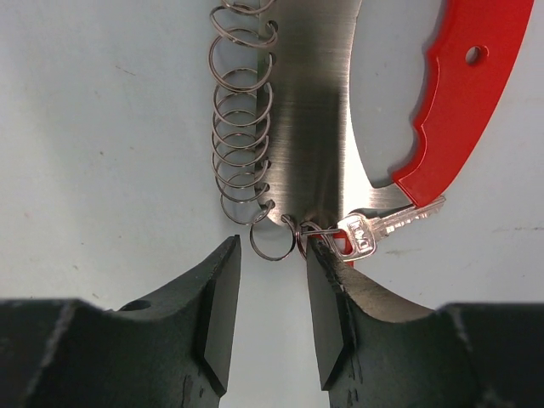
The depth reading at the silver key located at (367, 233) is 0.152 m.
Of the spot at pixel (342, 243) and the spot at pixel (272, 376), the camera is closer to the spot at pixel (342, 243).
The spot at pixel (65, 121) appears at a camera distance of 0.141 m.
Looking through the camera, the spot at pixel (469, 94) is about 0.122 m away.
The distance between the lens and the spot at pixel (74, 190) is 0.156 m.
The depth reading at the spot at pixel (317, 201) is 0.147 m.
